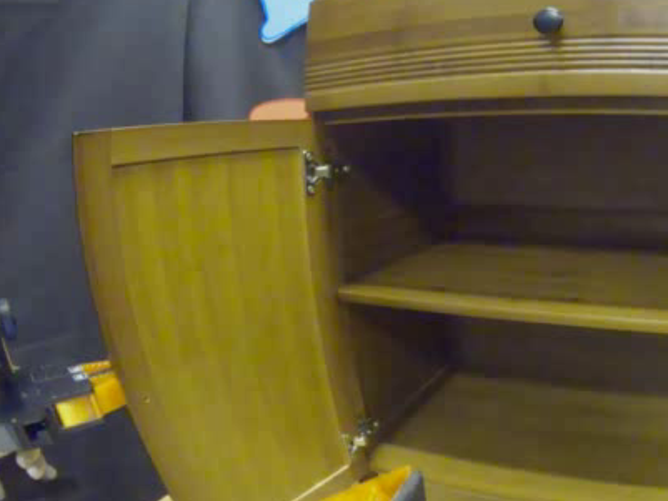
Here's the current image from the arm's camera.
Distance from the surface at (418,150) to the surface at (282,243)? roughly 34.2 centimetres
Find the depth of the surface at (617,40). roughly 38.3 centimetres
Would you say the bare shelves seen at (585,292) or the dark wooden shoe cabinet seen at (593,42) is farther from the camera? the bare shelves
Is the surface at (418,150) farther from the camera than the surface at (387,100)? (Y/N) Y
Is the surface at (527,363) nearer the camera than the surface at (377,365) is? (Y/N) N
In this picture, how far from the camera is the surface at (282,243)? roughly 59.5 centimetres
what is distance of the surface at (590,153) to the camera roughly 78.9 centimetres
